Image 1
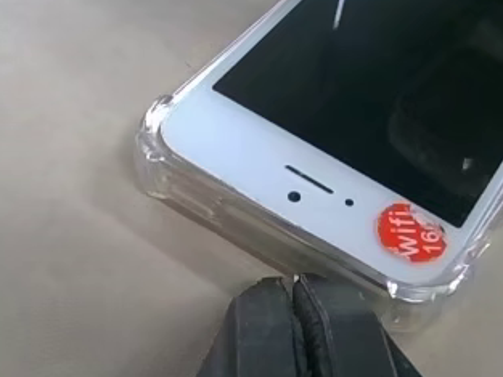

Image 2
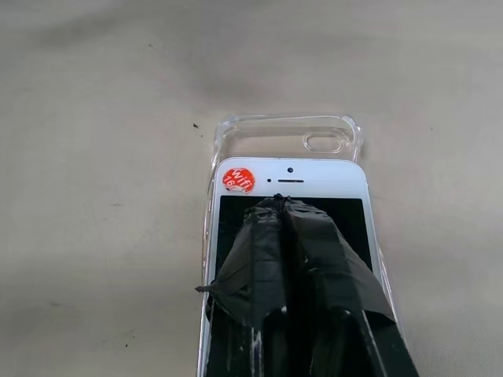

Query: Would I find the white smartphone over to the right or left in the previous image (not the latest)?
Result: Right.
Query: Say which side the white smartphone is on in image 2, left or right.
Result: Right.
